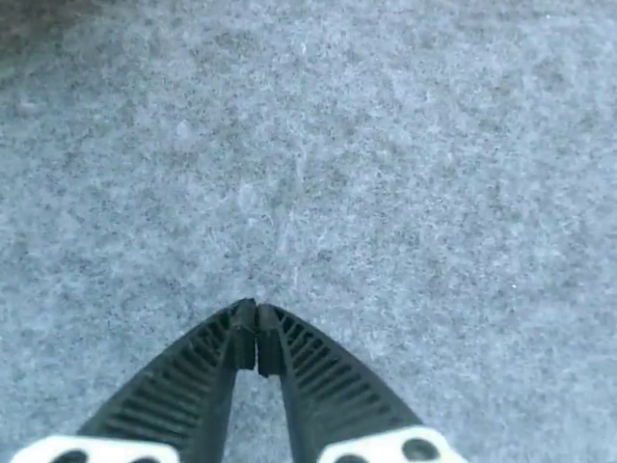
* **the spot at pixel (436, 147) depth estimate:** 14.6 centimeters
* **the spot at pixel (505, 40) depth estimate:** 15.0 centimeters
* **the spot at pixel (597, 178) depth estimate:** 14.3 centimeters
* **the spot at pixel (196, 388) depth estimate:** 10.1 centimeters
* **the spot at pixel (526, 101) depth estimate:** 14.7 centimeters
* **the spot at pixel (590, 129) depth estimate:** 14.5 centimeters
